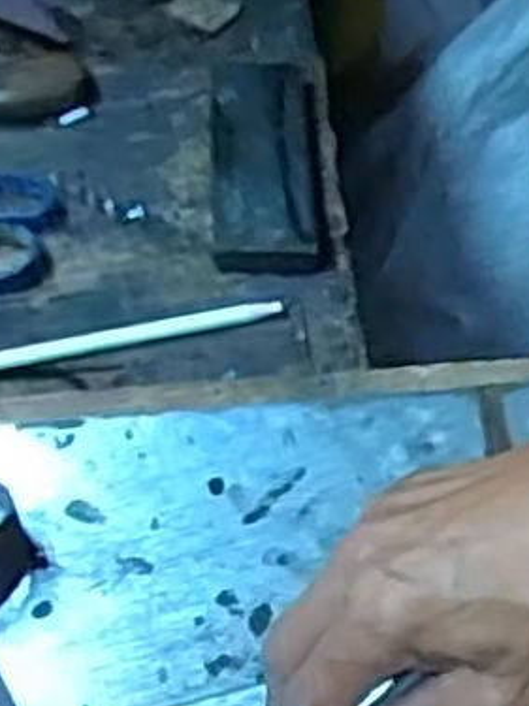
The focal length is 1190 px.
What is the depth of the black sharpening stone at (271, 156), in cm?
61.8
